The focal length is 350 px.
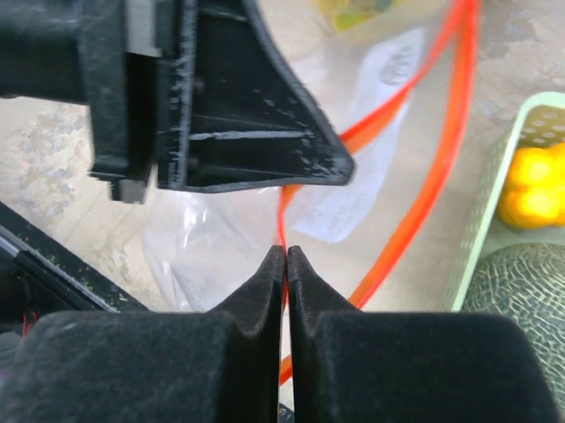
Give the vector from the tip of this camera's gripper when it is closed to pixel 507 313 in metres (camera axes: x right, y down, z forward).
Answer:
(0.142, 0.047, 0.071)

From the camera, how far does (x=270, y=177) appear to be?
0.488 feet

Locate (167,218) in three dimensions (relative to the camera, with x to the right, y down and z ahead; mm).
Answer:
(-138, 3, 395)

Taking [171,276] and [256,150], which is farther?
[171,276]

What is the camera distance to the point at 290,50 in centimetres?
37.1

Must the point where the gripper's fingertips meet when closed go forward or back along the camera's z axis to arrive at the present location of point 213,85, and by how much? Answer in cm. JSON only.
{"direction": "back", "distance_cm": 2.8}

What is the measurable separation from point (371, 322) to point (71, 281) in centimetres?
48.1

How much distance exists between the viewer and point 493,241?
1.037ft

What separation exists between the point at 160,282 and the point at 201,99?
1.038 ft

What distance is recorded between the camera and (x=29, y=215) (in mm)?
439

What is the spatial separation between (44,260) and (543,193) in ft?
1.733

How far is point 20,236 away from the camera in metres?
0.442

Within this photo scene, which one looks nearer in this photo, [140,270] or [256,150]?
[256,150]

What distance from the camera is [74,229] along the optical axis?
423 mm

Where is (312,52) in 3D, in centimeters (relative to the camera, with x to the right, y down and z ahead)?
(2.5, -17.4, 36.6)

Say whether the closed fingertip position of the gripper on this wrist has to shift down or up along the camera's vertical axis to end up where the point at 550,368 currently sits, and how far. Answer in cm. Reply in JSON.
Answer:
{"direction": "down", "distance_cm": 7.4}

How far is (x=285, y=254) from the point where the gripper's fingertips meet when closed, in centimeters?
1.6

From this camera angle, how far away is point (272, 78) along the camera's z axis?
12.4 centimetres

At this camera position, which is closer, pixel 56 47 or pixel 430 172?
pixel 56 47

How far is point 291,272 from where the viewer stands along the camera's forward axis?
0.360ft

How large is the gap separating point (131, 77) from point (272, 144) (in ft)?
0.195

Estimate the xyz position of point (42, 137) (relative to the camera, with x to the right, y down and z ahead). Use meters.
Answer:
(-0.314, -0.102, 0.438)

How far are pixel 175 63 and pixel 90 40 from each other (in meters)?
0.023

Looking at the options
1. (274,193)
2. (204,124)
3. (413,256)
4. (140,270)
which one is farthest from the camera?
(140,270)

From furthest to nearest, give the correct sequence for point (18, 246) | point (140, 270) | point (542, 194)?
point (18, 246) → point (140, 270) → point (542, 194)

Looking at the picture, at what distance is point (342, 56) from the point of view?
0.358m

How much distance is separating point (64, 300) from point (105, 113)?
408mm
